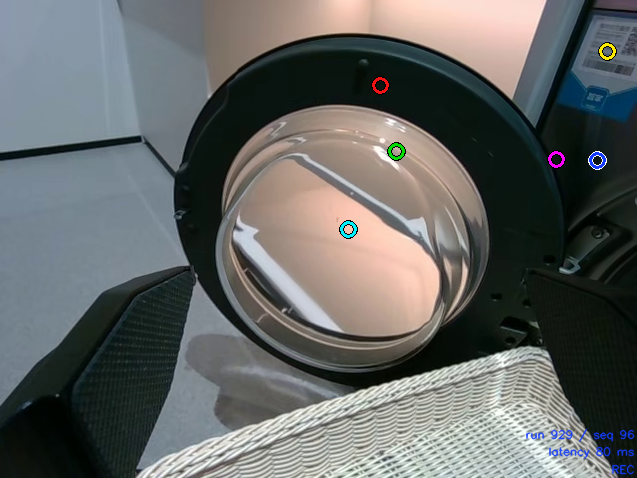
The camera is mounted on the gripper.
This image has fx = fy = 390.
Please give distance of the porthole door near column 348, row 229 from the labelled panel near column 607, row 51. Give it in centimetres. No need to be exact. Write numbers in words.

Twenty-six centimetres.

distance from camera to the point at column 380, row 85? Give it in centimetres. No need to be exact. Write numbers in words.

Thirty-four centimetres.

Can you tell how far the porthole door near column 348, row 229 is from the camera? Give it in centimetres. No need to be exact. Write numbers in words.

Thirty-eight centimetres.

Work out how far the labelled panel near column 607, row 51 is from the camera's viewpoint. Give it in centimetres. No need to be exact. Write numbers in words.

Thirty-two centimetres.

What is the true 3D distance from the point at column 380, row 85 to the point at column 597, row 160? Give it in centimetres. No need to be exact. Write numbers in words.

Twenty-one centimetres.

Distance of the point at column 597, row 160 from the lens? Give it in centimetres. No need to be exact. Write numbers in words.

Thirty-five centimetres.

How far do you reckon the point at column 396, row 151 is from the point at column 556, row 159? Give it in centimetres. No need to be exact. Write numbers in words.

Seventeen centimetres.

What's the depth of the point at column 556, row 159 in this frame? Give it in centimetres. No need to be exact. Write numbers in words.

Thirty-eight centimetres.

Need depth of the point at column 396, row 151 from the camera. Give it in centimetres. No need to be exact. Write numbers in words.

Thirty-five centimetres.

